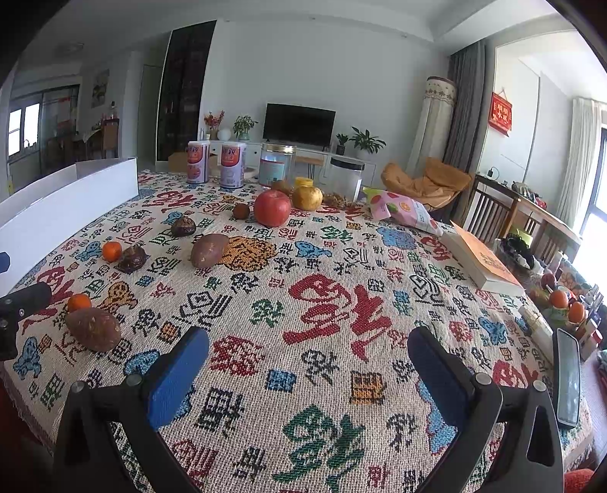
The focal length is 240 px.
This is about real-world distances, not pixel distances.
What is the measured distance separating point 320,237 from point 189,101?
10.754 feet

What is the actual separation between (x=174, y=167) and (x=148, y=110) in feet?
6.416

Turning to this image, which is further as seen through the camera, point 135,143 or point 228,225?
point 135,143

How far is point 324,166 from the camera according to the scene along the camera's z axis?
8.537 ft

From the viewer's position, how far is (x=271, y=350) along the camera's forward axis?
19.2 centimetres

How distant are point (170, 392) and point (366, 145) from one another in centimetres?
290.9

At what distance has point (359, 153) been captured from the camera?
2658 mm

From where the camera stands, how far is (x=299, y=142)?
8.907 feet

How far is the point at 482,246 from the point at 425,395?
45.0 centimetres

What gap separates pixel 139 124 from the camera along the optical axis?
10.330 ft

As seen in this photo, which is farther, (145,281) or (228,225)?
(228,225)

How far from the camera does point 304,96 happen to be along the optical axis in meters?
2.478

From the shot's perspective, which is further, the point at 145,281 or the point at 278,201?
the point at 278,201

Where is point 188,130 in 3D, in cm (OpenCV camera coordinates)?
(-157.0, -162.2, 267.6)

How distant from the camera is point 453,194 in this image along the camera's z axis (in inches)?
73.17

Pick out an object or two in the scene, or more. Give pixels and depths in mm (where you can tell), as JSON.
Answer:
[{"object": "phone", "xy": [568, 380]}, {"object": "book", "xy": [483, 261], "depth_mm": 351}, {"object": "snack bag", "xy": [403, 209], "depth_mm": 503}]

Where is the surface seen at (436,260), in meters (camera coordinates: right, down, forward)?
(0.251, 0.024, 0.394)

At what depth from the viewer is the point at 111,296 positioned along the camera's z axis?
201 mm
